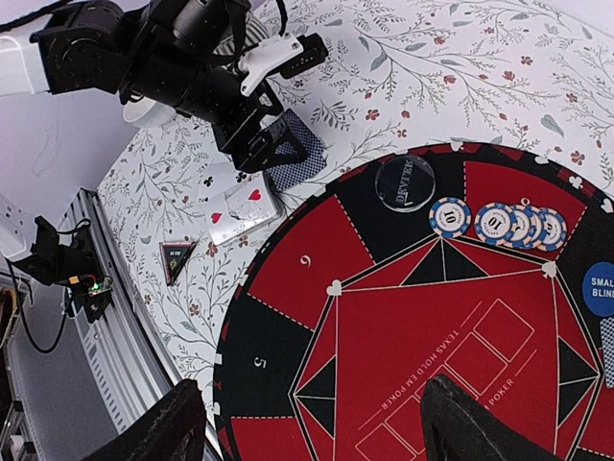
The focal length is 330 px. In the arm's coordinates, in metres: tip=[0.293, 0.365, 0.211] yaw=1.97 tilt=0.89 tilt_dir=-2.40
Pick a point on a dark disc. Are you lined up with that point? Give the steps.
Dark disc: at (406, 178)
Going straight down, the gripper lands at: (399, 364)
Offset right in the image ≈ 0.025 m
Offset up in the image ≈ 0.173 m
Image right, in the arm's axes = (cos(yaw), sin(yaw)) = (cos(1.97), sin(1.97)) = (-0.389, 0.921)
Image up, in the arm's axes = (-sin(yaw), cos(yaw)) = (-0.921, -0.389)
Move = offset right * image right + offset up * image up = 0.025 * (-0.389, 0.921) + 0.173 * (-0.921, -0.389) = (-0.169, -0.044) m
New position = tip + move = (0.293, 0.365) + (-0.169, -0.044) = (0.124, 0.321) m
Distance to move = sqrt((-0.169)^2 + (-0.044)^2) = 0.175 m
Lined up (within 0.02 m)? 0.175 >= 0.02, so no
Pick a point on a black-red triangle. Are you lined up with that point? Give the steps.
Black-red triangle: at (176, 254)
Going straight down, the gripper lands at: (399, 364)
Offset right in the image ≈ -0.268 m
Offset up in the image ≈ 0.136 m
Image right, in the arm's axes = (cos(yaw), sin(yaw)) = (cos(1.97), sin(1.97)) = (-0.389, 0.921)
Image up, in the arm's axes = (-sin(yaw), cos(yaw)) = (-0.921, -0.389)
Move = offset right * image right + offset up * image up = -0.268 * (-0.389, 0.921) + 0.136 * (-0.921, -0.389) = (-0.021, -0.300) m
New position = tip + move = (0.293, 0.365) + (-0.021, -0.300) = (0.272, 0.065) m
Distance to move = sqrt((-0.021)^2 + (-0.300)^2) = 0.301 m
Lined up (within 0.02 m)? 0.301 >= 0.02, so no
